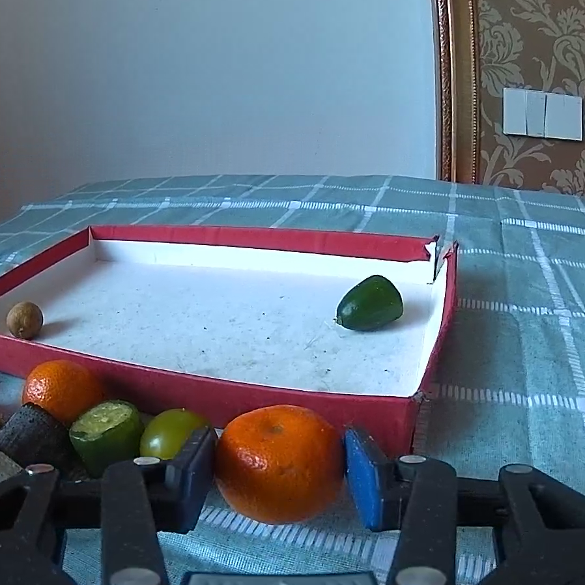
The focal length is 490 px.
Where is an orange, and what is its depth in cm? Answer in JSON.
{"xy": [278, 458], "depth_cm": 12.1}
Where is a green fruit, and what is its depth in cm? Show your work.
Pixel: (372, 302)
Endpoints: (336, 321), (398, 290)
Size in pixels = sqrt((398 - 336)^2 + (321 - 290)^2) = 69 px
Actual size ≈ 4.2 cm
Depth = focal length * actual size / size in pixels = 490 * 4.2 / 69 = 29.8 cm
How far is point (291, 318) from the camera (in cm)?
31.7
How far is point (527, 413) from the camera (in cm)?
21.7
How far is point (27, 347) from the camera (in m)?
0.246
